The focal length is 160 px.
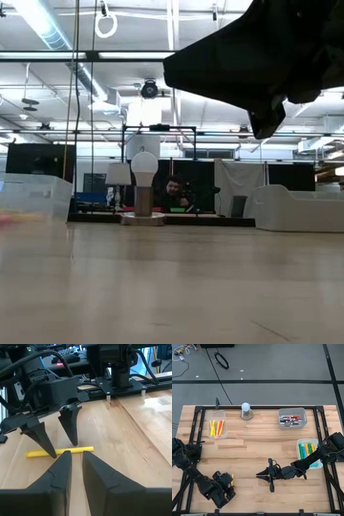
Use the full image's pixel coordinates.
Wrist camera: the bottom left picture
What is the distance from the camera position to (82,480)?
24.3 cm

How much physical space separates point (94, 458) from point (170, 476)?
19.7 cm

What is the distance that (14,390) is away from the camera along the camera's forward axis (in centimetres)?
46.4

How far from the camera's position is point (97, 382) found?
589 millimetres

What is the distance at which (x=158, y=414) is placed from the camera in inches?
15.47

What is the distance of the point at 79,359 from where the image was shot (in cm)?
83.7

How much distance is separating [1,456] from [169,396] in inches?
18.60

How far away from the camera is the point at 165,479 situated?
23.7cm

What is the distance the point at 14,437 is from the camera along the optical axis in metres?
0.367

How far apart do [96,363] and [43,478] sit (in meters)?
0.787

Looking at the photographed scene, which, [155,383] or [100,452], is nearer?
[100,452]

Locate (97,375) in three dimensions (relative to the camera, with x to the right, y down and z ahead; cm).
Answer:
(5.7, -28.1, 81.2)

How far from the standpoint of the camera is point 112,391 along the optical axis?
494 millimetres

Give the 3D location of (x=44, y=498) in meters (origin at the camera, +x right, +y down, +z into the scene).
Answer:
(-0.009, 0.015, 0.034)

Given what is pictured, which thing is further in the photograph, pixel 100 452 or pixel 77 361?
pixel 77 361

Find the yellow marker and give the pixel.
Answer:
(60, 452)

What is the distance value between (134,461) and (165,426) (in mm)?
131
